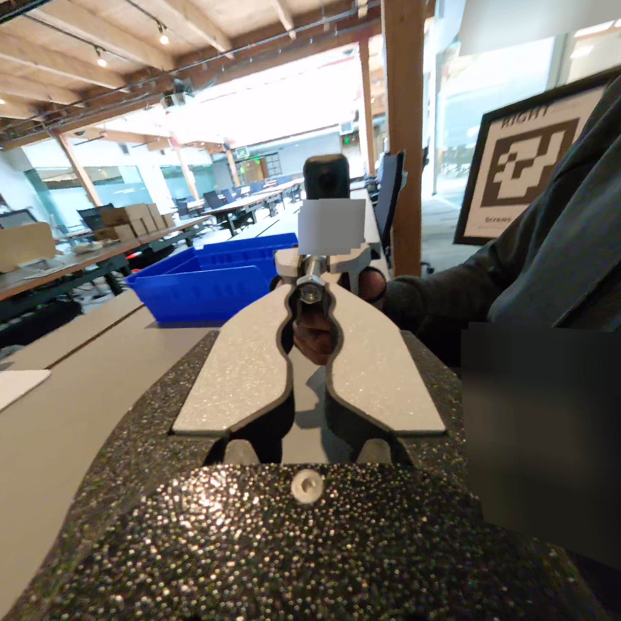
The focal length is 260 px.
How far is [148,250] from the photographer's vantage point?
236.1 centimetres

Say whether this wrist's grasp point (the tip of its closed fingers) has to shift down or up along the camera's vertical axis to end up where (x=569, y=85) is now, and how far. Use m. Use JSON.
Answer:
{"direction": "up", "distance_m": 0.415}

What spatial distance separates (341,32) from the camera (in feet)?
15.058

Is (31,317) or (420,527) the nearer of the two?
(420,527)

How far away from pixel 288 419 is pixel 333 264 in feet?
0.299

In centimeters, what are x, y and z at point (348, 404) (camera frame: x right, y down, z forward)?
(1.0, 2.5, 7.0)

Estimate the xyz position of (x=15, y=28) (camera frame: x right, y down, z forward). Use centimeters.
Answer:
(-401.2, -383.2, 354.2)

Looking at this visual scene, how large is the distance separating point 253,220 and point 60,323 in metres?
3.566

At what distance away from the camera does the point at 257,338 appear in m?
0.093

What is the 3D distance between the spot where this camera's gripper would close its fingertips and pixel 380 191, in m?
1.245

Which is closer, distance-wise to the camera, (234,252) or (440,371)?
(440,371)

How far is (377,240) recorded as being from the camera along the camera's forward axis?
0.886m

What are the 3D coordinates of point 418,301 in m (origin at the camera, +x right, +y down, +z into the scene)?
(0.132, -0.011, 0.321)

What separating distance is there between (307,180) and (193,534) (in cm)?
26.7

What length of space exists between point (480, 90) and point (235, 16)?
13.259ft

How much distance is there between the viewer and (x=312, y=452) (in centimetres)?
22.8

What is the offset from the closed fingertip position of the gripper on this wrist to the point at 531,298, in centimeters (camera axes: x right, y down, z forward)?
(19.0, 0.0, 8.0)

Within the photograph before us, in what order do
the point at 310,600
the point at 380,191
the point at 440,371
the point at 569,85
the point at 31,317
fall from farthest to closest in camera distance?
1. the point at 31,317
2. the point at 380,191
3. the point at 569,85
4. the point at 440,371
5. the point at 310,600

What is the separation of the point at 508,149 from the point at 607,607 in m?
0.750

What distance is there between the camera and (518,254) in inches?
12.71

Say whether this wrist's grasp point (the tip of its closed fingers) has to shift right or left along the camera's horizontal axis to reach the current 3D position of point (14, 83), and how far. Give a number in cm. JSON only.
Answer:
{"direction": "left", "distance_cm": 512.8}

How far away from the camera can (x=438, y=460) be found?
59 mm

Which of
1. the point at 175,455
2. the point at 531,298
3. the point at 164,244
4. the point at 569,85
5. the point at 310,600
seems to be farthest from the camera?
the point at 164,244

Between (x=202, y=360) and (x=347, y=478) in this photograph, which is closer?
(x=347, y=478)

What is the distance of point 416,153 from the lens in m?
1.469

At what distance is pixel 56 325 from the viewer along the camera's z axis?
1.832 metres

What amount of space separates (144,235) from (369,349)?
2.955m
